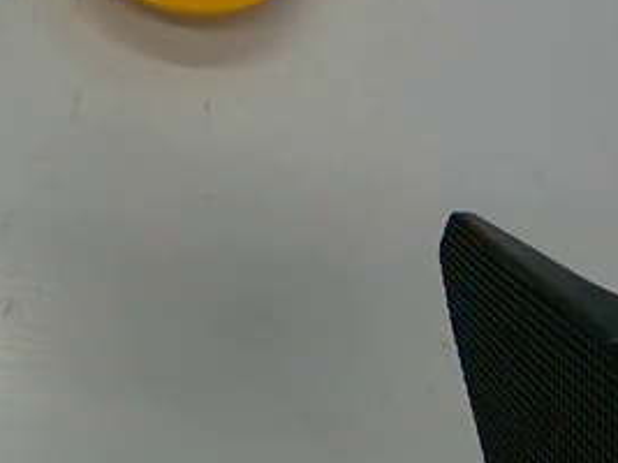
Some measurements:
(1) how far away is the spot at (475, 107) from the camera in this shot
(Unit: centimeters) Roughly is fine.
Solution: The camera is 50 centimeters from the spot at (475, 107).
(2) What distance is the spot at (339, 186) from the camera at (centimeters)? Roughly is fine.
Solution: Somewhere near 46 centimeters.
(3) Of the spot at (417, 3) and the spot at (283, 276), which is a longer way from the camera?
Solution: Probably the spot at (417, 3).
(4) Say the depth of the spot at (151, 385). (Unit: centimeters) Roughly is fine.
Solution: Around 40 centimeters.
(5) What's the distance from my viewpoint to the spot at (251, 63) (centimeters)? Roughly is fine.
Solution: 46 centimeters, roughly.
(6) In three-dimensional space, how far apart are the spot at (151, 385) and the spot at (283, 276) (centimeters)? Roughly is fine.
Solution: I'd say 8 centimeters.
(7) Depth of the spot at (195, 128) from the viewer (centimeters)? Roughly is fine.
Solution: About 44 centimeters from the camera.
